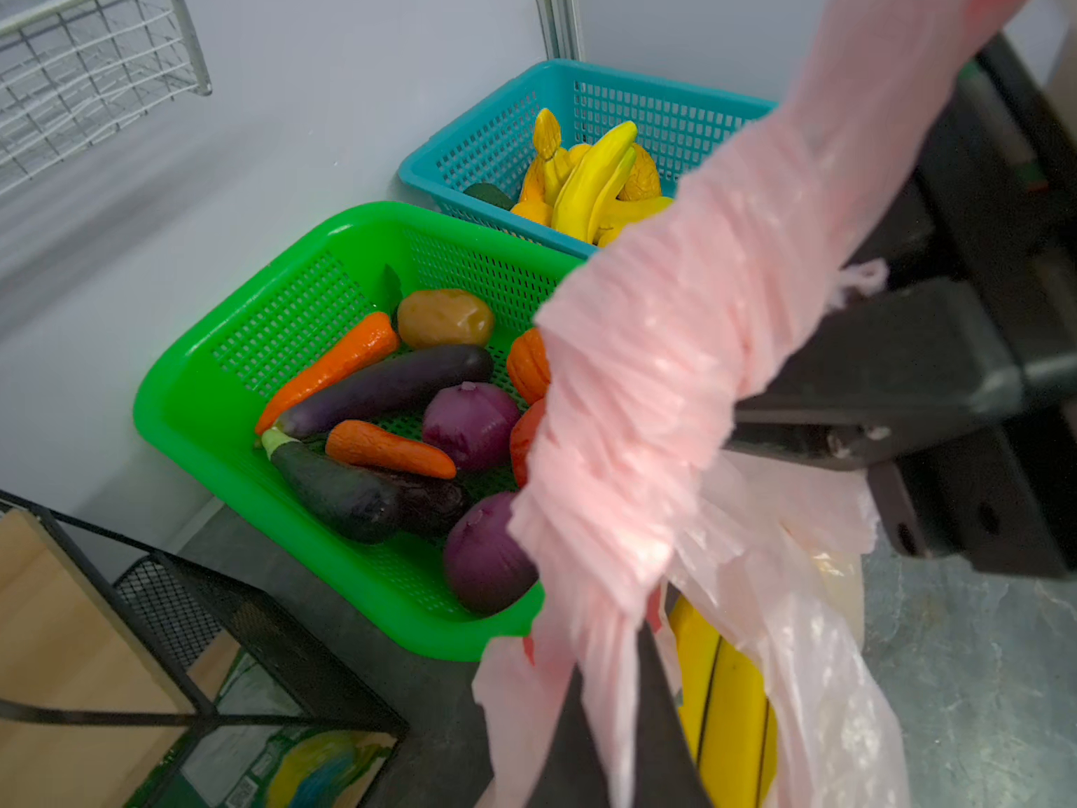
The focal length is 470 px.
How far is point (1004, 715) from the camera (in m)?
0.27
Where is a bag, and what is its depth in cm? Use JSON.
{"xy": [671, 327], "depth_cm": 6.2}
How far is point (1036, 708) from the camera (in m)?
0.27
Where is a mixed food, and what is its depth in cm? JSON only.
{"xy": [372, 482], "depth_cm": 29.9}
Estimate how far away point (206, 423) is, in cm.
37.2
